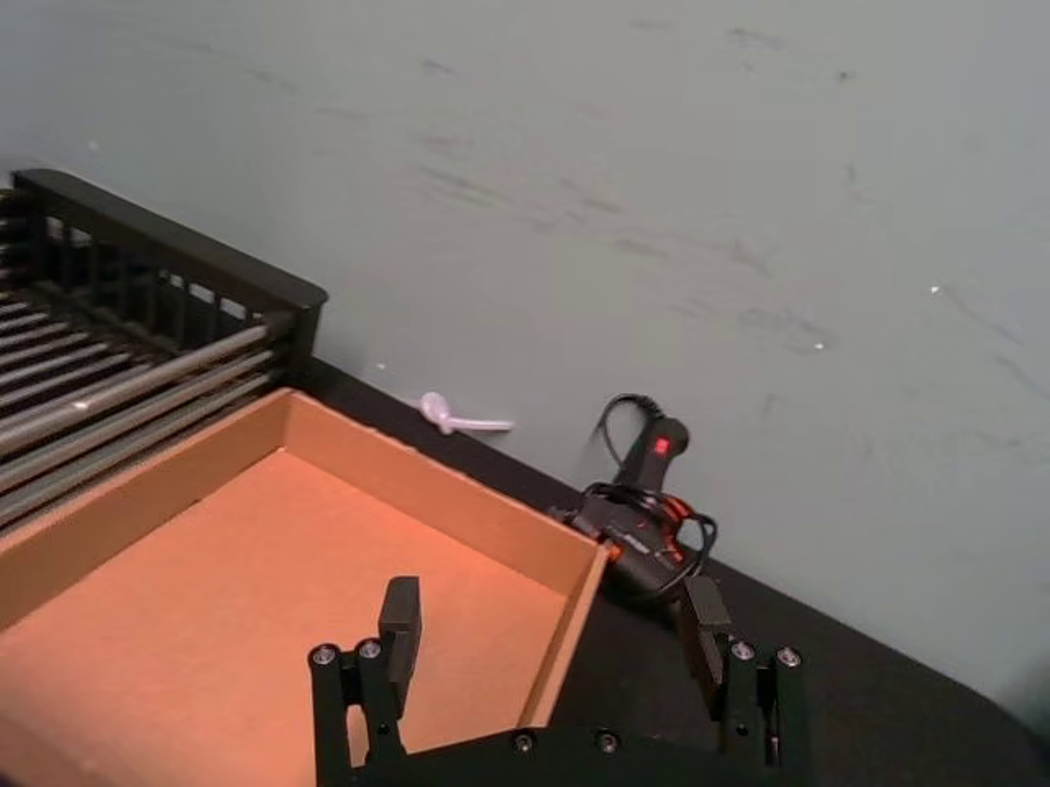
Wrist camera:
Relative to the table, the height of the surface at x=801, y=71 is two hundred seventy-six millimetres.
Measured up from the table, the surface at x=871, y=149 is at two hundred fifty-four millimetres.
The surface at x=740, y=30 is two hundred eighty-five millimetres above the table.
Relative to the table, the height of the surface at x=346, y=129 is one hundred sixty-three millimetres.
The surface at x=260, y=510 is zero millimetres above the table.
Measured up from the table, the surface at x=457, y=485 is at thirty-three millimetres.
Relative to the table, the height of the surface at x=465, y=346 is fifty-seven millimetres.
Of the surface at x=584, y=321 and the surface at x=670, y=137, the surface at x=670, y=137 is higher.
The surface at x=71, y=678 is zero millimetres above the table.
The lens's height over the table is two hundred forty millimetres.
